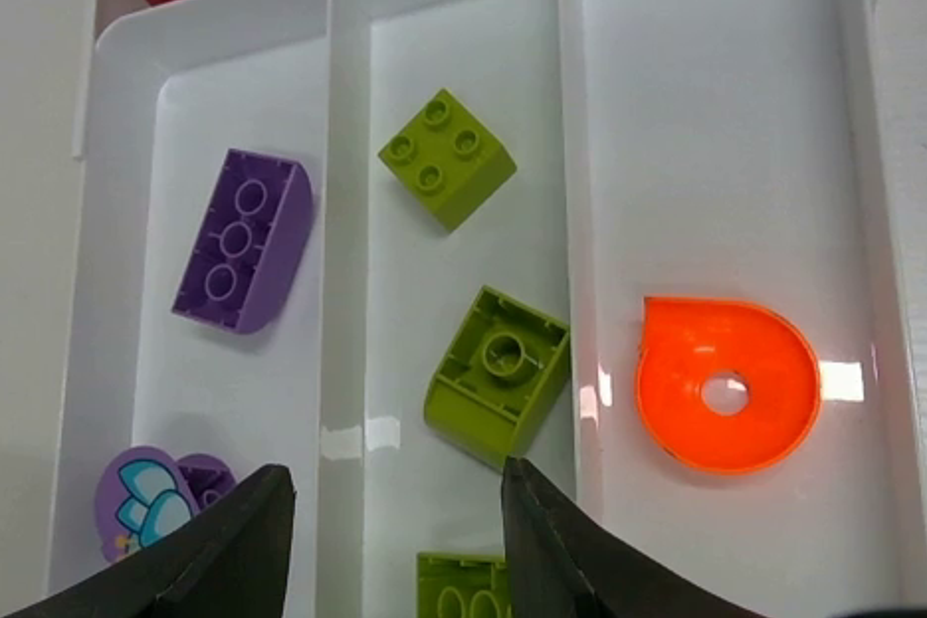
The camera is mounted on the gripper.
### To list the purple brick located at (242, 268) ahead of the lime-green brick located at (448, 159) when naming things across the image from one edge to the other, which edge, left or right, do you begin at?
Left.

### Suppose the lime-green brick located at (448, 159) and the purple brick located at (242, 268) switched positions. On which side of the lime-green brick located at (448, 159) would the purple brick located at (242, 268) then be, left or right?
Right.

